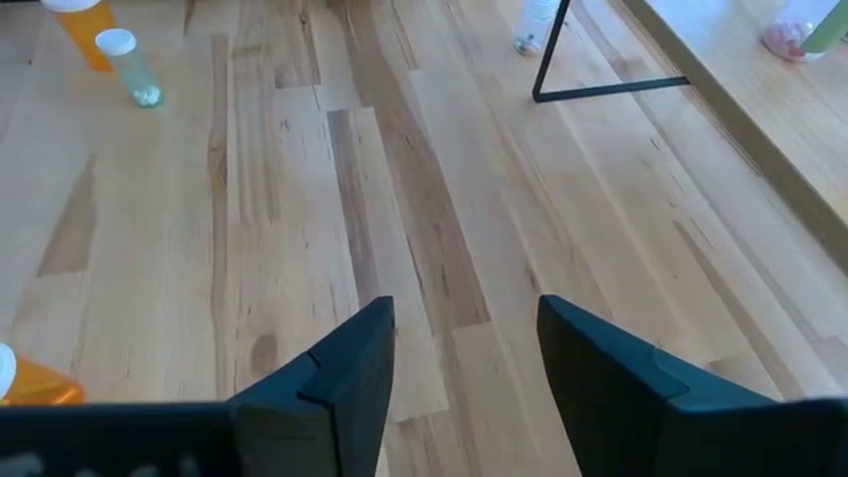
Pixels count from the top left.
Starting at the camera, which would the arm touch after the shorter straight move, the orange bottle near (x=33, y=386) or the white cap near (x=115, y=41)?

The orange bottle

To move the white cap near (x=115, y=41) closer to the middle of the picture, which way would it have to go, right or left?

Right

